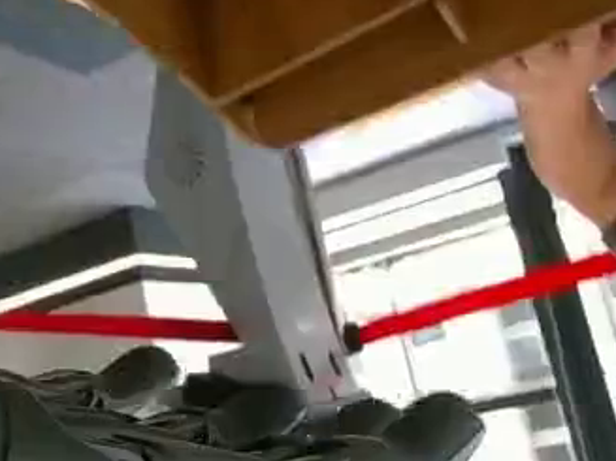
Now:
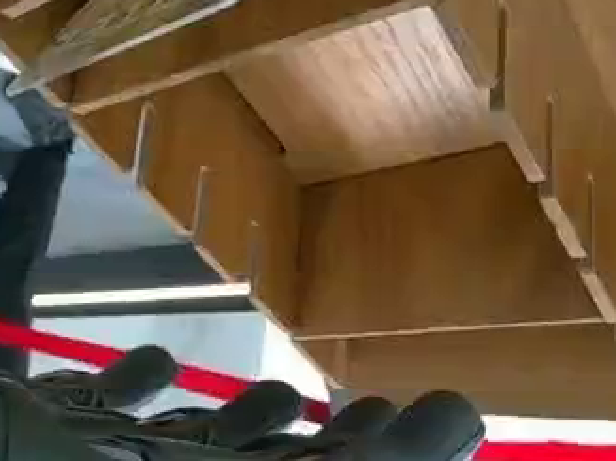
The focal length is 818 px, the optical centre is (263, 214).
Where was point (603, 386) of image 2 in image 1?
[439, 59]
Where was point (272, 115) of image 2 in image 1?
out of view
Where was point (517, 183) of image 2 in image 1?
out of view
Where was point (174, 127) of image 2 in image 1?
out of view
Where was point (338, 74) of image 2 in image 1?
out of view
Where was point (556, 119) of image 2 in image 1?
out of view
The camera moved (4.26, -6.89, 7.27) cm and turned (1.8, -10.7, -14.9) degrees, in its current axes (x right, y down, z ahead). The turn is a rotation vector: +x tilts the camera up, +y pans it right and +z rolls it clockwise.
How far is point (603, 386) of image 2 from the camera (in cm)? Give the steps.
Same point in image 1: (439, 59)
Lens distortion: small
Without the rotation = (439, 59) rotated by (-1.8, 10.7, 14.9) degrees = (638, 150)
Parallax in y = 150 - 386 = -236 px
Pixels from centre = 150 - 214 = -64 px
Depth = (focal length * move down - pixels from centre * move ahead) / parallax = (818 * (-6.89) - (-64) * 7.27) / (-236) = (-5636.02 - (-465.28)) / (-236) = -5170.74 / (-236) = 21.9 cm
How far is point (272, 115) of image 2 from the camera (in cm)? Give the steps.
Same point in image 1: out of view, so can't triangulate
Depth by eye ~ 24.8 cm
